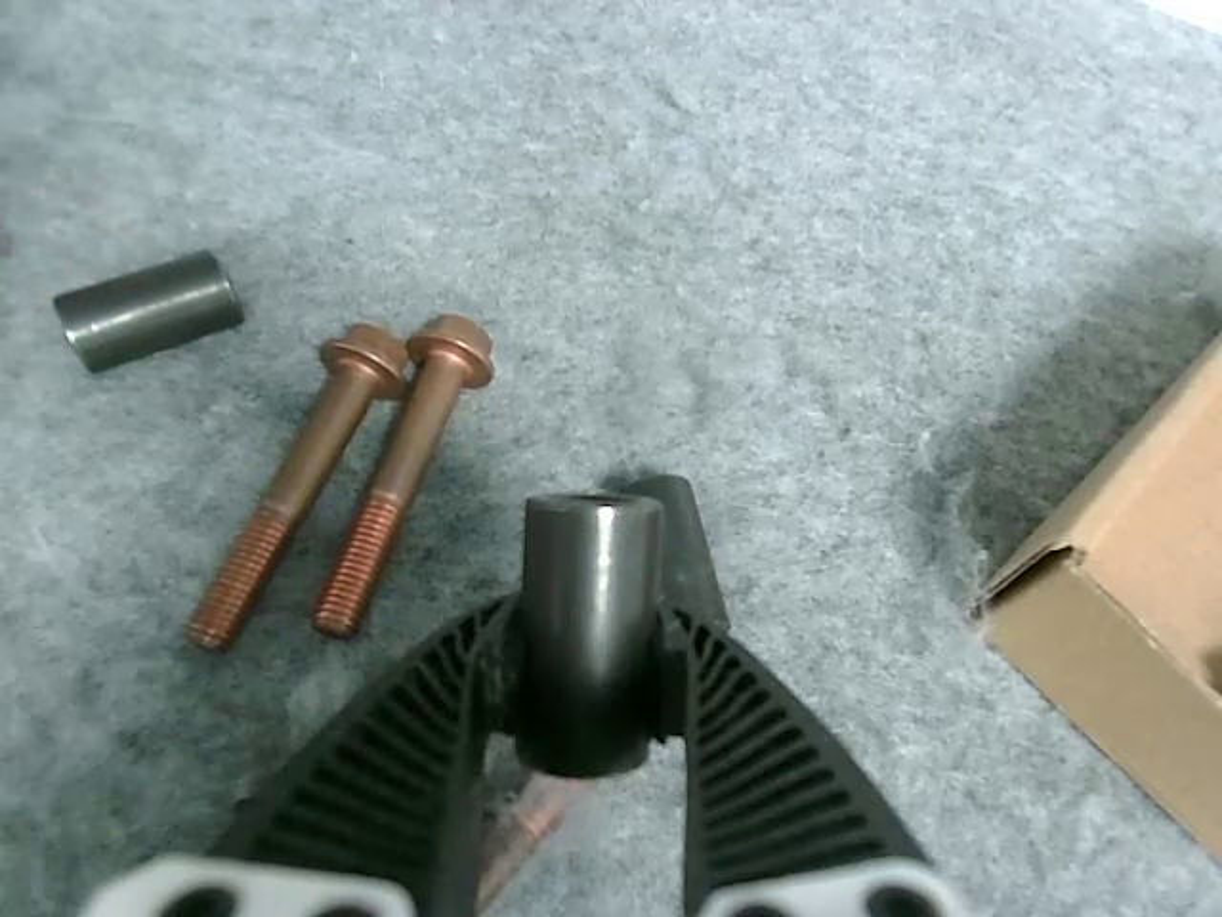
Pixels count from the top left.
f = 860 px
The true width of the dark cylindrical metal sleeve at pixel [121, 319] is 1.6 cm.
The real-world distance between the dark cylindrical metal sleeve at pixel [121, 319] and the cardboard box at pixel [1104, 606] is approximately 19.9 cm.
